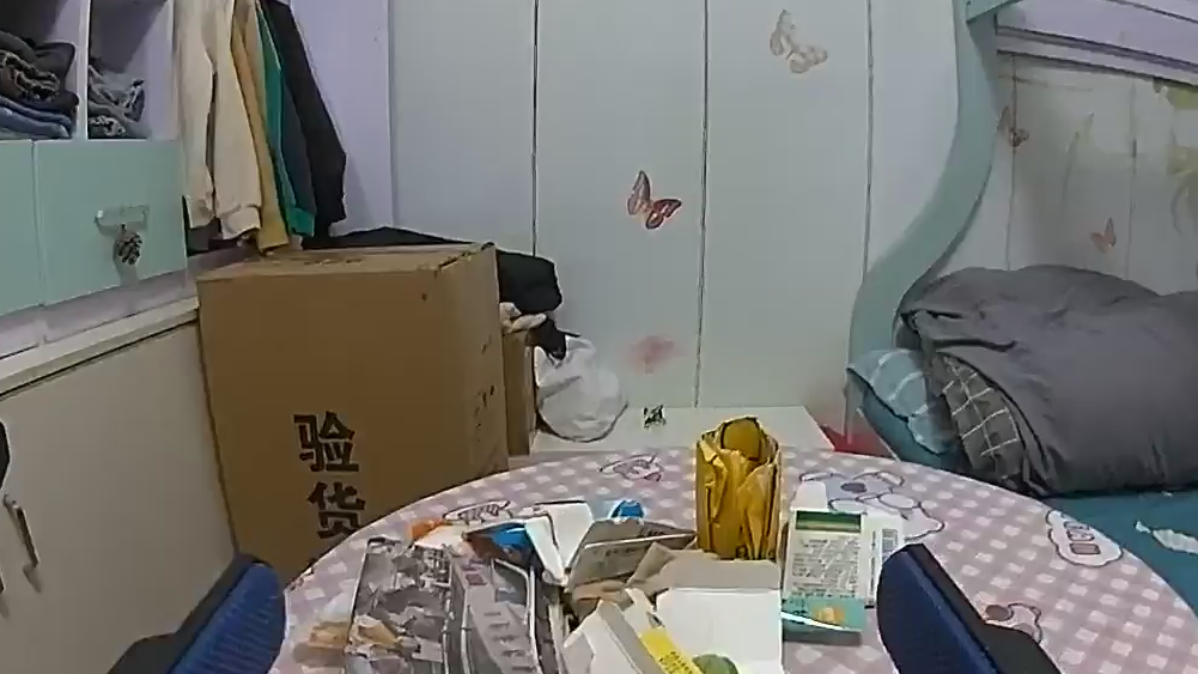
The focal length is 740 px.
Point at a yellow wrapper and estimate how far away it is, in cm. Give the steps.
Position in the image: (740, 460)
Opposite edges: (697, 489), (779, 489)
Size in the image = 779 - 697 = 82 px
Real size ≈ 4.7 cm
Depth = focal length × real size / size in the image = 740 × 4.7 / 82 = 42.4 cm
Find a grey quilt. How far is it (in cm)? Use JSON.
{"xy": [1125, 384], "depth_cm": 101.9}
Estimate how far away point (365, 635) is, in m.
0.305
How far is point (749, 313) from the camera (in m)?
1.732
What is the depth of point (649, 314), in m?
1.753
